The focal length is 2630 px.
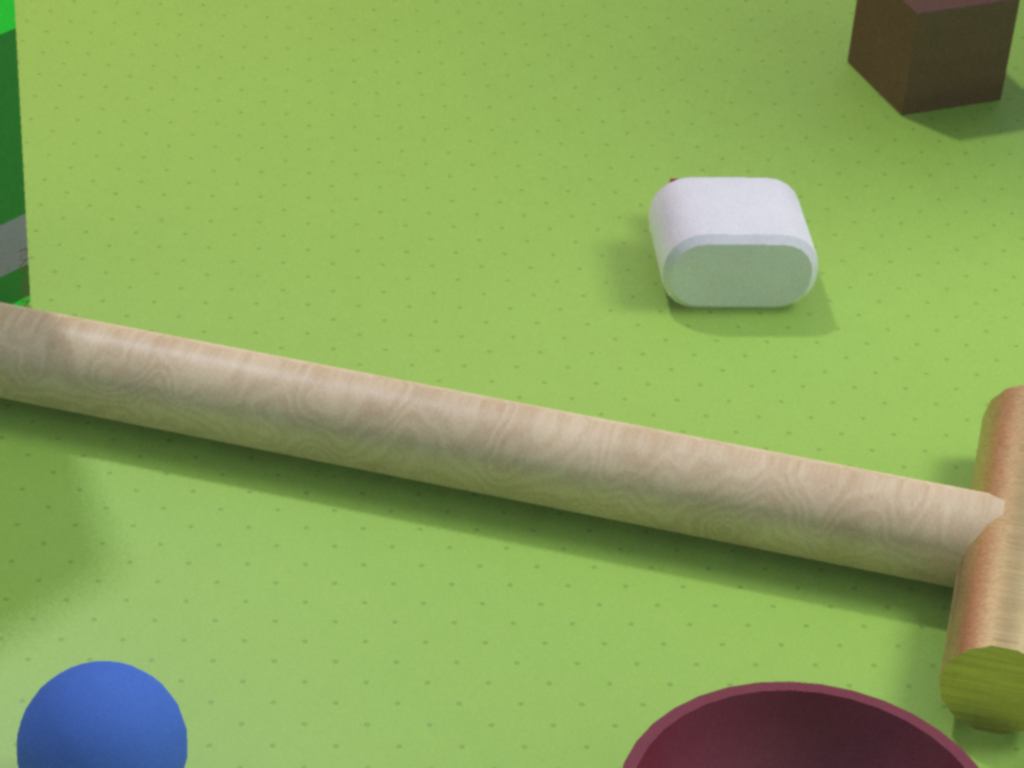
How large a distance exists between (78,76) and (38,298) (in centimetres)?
12.9

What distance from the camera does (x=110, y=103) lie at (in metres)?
0.840

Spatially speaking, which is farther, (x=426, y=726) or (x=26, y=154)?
(x=26, y=154)

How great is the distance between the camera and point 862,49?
34.71 inches

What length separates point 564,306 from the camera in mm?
761

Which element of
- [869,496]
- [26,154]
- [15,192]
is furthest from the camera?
[26,154]

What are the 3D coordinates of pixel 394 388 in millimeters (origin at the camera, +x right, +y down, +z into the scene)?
(-30, 1, 679)

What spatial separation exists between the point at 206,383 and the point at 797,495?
0.509ft

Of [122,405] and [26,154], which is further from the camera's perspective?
[26,154]

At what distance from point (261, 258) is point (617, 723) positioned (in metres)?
0.216

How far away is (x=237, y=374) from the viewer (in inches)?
26.86

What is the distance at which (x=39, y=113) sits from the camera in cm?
83.2

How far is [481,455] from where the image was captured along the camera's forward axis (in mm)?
670

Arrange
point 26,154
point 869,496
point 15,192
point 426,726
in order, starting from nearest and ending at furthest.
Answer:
point 426,726 < point 869,496 < point 15,192 < point 26,154

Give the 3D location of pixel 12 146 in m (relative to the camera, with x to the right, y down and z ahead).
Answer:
(-0.135, -0.064, 0.712)

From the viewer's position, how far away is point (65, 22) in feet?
2.894

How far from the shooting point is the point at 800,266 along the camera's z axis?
75.7 centimetres

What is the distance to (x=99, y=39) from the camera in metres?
0.874

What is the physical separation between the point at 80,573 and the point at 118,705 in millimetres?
95

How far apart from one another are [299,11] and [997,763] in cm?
40.2

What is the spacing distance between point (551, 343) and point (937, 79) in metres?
0.195

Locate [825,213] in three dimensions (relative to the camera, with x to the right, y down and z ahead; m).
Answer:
(0.097, -0.053, 0.812)

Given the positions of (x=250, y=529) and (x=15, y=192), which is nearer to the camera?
(x=250, y=529)
